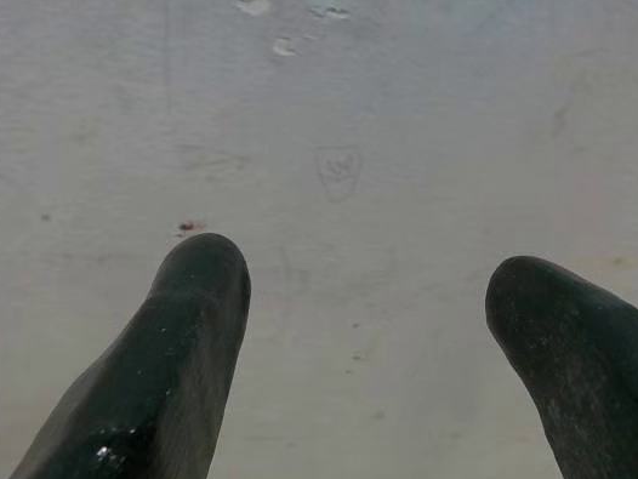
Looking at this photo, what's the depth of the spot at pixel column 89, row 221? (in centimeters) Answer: The depth is 32.3 centimeters.
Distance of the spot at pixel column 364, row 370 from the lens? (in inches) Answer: Roughly 16.5 inches from the viewpoint.
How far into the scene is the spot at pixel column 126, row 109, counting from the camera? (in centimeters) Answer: 28.5 centimeters from the camera.
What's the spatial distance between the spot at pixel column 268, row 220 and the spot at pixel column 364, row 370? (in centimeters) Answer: Around 17.0 centimeters.
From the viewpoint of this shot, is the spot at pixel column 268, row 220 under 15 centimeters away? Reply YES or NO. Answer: NO
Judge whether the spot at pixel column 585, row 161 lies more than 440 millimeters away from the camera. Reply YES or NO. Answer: NO
